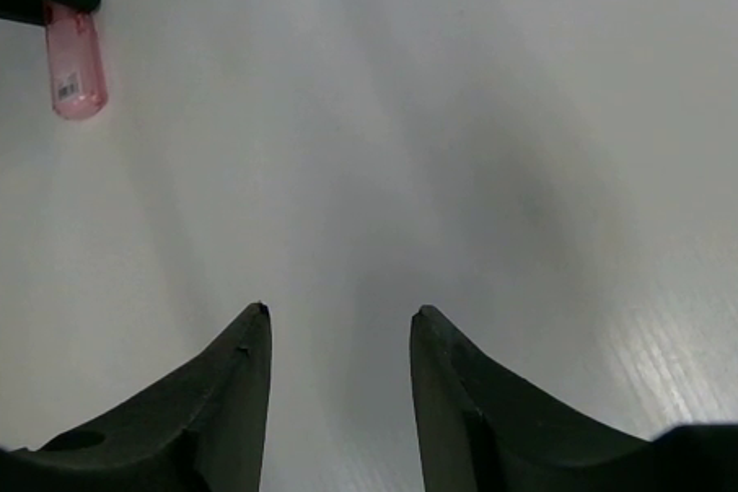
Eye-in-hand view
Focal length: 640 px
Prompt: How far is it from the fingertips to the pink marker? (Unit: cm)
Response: About 24.5 centimeters

